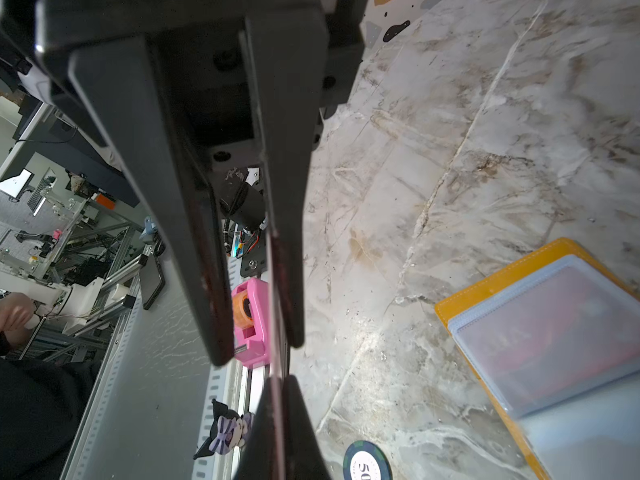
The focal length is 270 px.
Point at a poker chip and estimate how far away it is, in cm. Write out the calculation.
Location: (371, 462)
Opposite edges: (343, 460), (386, 460)
Size in pixels = 386 - 343 = 43 px
True size ≈ 3.6 cm
Distance from the camera = focal length * true size / size in pixels = 270 * 3.6 / 43 = 22.6 cm
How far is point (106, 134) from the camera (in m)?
0.065
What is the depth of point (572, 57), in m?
0.257
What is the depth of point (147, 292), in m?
0.649
